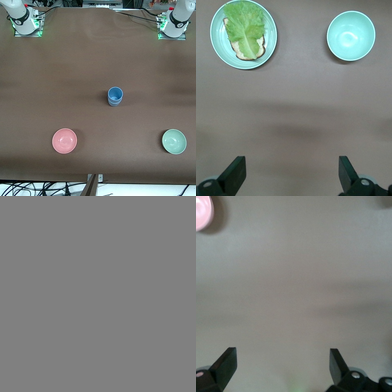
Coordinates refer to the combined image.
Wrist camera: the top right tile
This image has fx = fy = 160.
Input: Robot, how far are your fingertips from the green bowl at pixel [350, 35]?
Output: About 436 mm
